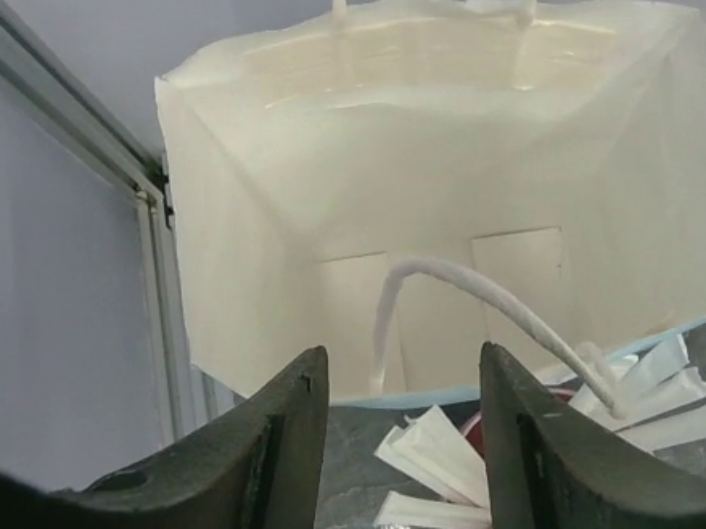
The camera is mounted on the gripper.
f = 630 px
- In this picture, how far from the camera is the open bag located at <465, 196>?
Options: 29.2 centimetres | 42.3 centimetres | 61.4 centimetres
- 42.3 centimetres
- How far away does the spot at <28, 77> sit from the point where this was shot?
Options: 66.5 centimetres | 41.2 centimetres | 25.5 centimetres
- 41.2 centimetres
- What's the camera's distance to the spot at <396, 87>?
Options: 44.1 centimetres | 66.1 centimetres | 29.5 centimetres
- 29.5 centimetres
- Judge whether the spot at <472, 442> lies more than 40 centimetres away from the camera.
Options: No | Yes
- No
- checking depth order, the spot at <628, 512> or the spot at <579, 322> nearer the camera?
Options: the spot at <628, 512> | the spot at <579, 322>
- the spot at <628, 512>
